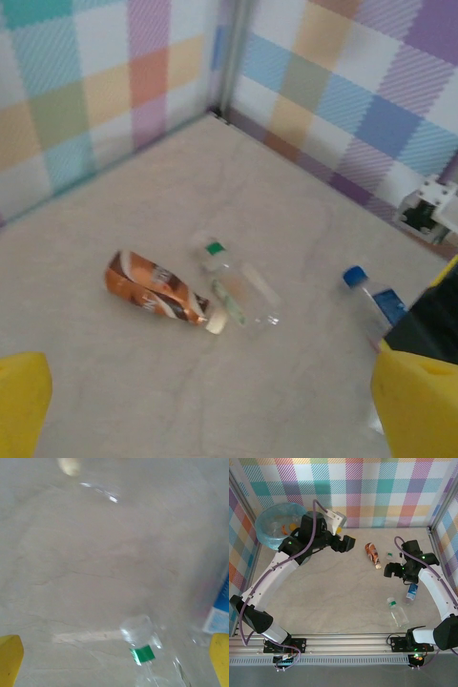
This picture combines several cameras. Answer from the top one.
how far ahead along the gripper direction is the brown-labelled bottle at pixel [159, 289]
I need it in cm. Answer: 32cm
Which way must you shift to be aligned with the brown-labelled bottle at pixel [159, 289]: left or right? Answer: Left
